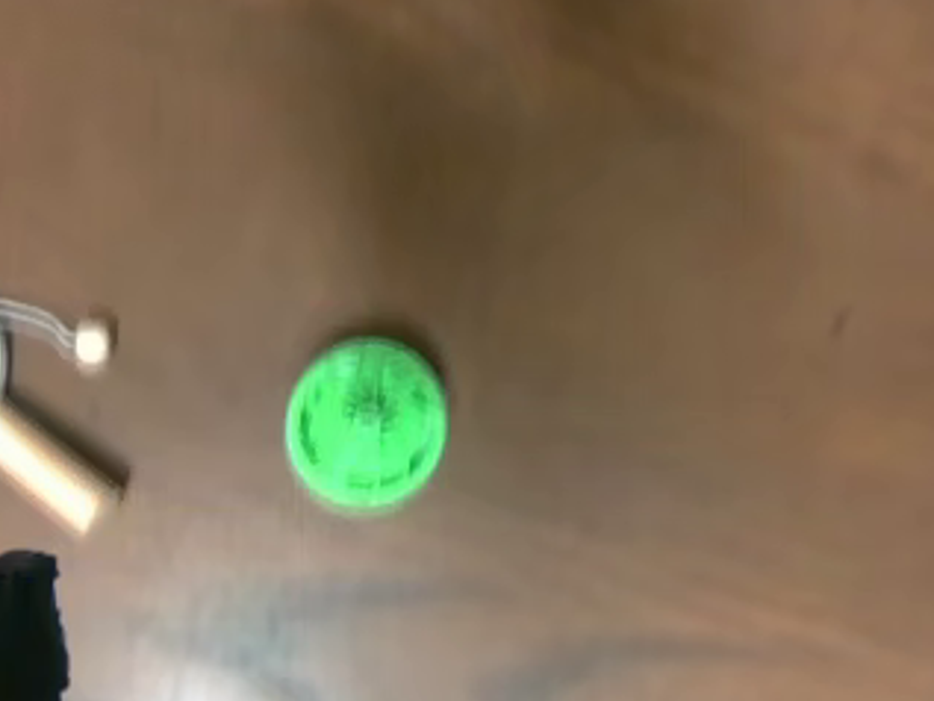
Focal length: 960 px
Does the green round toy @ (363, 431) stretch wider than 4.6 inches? No.
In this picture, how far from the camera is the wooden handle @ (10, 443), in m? About 0.304 metres.
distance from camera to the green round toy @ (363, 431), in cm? About 30.9 centimetres.
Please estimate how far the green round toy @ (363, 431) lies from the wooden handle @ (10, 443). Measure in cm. About 11.3 centimetres.
